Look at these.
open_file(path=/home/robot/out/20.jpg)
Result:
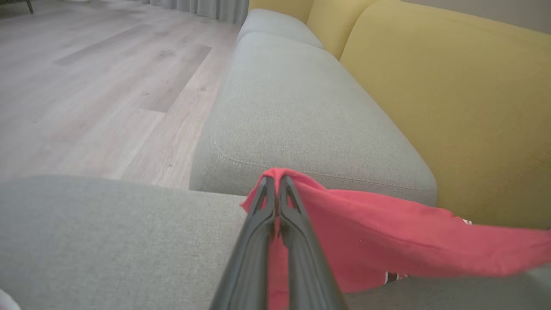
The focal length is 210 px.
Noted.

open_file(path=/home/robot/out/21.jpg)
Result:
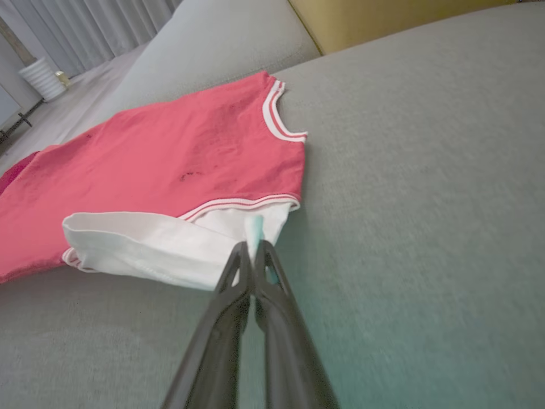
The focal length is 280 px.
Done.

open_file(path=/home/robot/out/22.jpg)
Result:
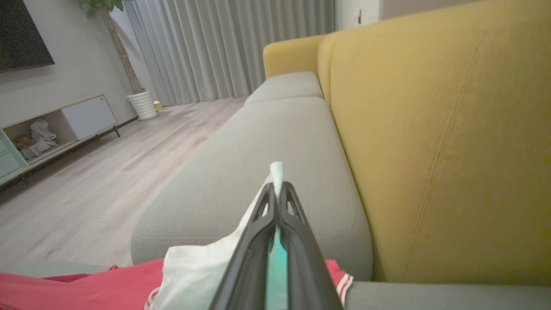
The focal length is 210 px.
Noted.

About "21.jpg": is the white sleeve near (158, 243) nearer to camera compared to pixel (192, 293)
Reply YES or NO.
YES

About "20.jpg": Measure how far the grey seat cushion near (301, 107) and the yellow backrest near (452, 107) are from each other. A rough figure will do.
40 centimeters

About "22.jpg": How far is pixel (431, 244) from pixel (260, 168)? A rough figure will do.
40 centimeters

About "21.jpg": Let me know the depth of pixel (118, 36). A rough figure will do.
333 centimeters

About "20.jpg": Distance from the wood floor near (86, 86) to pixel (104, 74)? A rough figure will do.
17 centimeters

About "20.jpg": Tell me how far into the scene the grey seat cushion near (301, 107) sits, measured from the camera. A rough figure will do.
52 centimeters

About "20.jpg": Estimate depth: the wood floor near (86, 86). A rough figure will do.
101 centimeters

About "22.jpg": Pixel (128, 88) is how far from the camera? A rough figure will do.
305 centimeters

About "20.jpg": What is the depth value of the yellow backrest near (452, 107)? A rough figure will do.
53 centimeters

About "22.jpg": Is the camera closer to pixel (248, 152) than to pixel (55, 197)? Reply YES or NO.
YES

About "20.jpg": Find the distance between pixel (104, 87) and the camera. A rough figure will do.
103 centimeters

